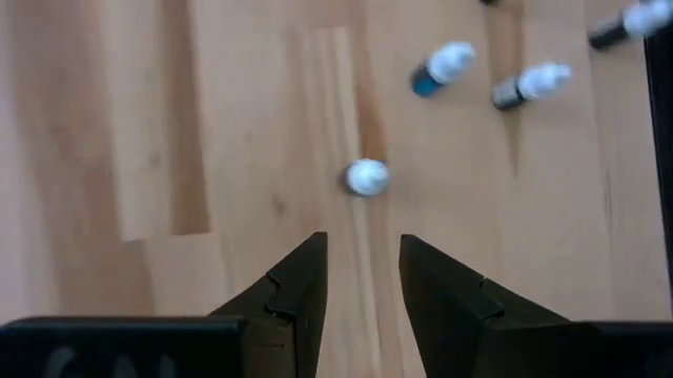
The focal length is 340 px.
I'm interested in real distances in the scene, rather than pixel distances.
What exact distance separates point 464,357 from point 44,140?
20.9 centimetres

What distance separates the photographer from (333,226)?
0.20 meters

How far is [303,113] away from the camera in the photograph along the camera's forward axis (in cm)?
20.0

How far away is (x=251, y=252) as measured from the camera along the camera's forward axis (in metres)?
0.19

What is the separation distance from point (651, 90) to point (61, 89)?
0.39 m

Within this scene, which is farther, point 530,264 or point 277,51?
point 530,264

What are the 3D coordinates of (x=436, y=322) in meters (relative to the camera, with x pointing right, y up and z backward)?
(0.023, -0.030, -0.078)

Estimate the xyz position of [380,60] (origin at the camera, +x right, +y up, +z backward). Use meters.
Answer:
(0.025, 0.082, -0.212)

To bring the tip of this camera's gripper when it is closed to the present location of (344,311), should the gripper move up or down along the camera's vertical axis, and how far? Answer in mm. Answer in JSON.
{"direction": "down", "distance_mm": 52}

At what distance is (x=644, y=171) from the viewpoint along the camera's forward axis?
10.13 inches

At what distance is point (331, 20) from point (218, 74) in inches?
2.97

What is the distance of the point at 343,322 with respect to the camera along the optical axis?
202 mm

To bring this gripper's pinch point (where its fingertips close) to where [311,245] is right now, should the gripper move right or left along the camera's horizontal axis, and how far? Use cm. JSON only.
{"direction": "left", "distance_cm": 1.8}

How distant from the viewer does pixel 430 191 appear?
0.22m

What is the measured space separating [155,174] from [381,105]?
0.444ft

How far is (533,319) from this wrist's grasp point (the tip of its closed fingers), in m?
0.06

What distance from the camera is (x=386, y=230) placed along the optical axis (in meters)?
0.21

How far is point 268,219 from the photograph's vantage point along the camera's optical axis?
0.635 ft

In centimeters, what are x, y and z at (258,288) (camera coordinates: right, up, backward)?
(-1.6, -1.9, -6.9)

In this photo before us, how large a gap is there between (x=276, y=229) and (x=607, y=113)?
0.838ft

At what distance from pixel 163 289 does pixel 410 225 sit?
146 mm

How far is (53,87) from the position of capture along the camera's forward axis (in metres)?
0.17

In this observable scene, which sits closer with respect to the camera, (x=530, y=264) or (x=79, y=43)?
(x=79, y=43)

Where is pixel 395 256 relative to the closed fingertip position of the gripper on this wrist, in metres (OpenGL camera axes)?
(0.025, -0.021, -0.101)

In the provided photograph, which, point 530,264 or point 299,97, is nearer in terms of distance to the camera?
point 299,97
